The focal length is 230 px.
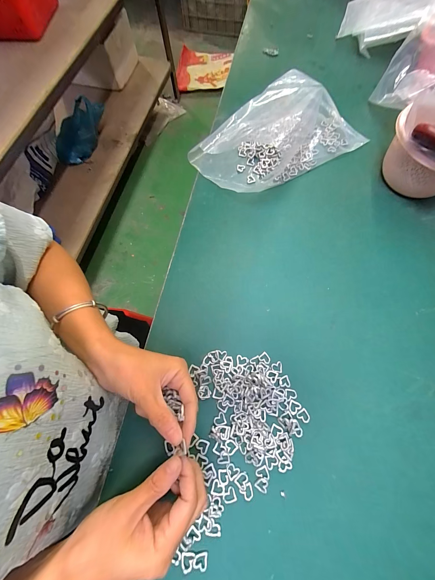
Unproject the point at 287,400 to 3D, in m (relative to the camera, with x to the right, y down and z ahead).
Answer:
(0.089, 0.136, 0.294)

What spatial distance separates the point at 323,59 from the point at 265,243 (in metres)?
0.473

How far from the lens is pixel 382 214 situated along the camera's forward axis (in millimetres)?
375

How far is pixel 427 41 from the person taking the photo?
1.288ft

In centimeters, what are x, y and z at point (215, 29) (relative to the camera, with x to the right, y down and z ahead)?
(-1.2, -173.5, 151.4)

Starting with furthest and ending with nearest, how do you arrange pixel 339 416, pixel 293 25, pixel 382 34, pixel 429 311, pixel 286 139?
pixel 293 25 → pixel 382 34 → pixel 286 139 → pixel 429 311 → pixel 339 416

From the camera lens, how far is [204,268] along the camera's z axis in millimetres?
357

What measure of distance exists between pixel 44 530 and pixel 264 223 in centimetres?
40.5

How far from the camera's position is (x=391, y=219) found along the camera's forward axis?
0.371 metres

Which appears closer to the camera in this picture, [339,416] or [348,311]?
[339,416]

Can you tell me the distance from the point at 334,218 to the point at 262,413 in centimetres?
31.5

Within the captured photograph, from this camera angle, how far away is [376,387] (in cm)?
30.0

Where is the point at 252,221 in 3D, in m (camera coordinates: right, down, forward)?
(0.058, -0.113, 0.378)

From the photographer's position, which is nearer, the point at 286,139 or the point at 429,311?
the point at 429,311

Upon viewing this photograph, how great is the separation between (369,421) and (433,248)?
0.281 meters

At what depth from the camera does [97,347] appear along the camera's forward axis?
241 millimetres

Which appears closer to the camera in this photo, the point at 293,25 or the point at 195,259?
the point at 195,259

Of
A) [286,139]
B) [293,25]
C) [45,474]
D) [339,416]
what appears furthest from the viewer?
[293,25]

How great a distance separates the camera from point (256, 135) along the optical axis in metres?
0.401

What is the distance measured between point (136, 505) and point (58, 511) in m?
0.069

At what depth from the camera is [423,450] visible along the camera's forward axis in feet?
0.914

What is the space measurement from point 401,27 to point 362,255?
0.506 m

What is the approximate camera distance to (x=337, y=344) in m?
0.318
